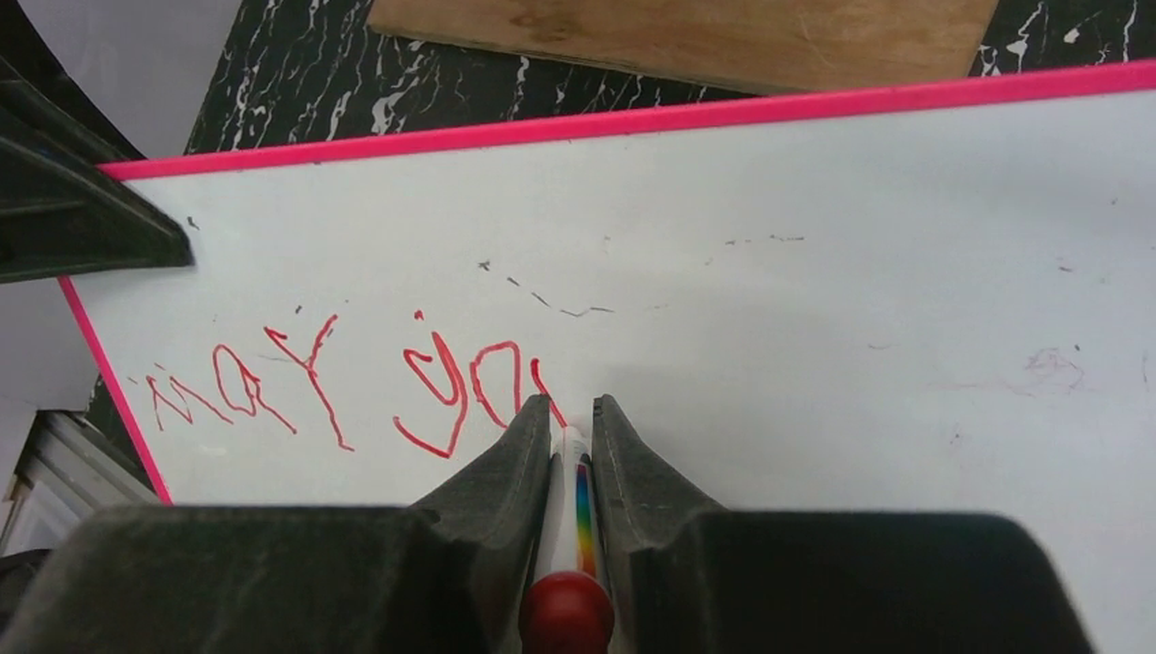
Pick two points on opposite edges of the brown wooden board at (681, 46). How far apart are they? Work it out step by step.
Real size ≈ 32.0 cm
Edge pixels: (473, 46), (976, 46)
Apparent size = 976 − 473 = 503 px
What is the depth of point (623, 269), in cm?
16.8
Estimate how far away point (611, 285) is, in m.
0.171
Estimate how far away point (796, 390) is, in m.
0.167
